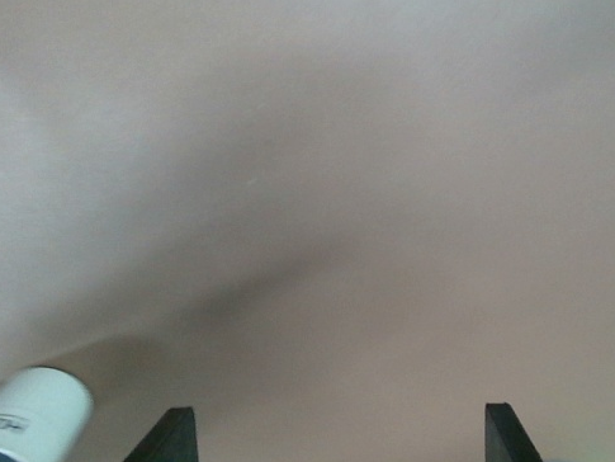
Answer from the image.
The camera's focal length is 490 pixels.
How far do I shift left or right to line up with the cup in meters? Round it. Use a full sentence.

The arm's lateral step to align the jaws with the cup is 0.27 m to the left.

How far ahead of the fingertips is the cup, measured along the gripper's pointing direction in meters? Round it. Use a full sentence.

The approach depth from the fingertips to the cup is about 0.22 m.

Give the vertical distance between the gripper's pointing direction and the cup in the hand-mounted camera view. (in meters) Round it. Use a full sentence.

In the gripper's frame, the cup's up/down displacement from the approach line is 0.12 m down.

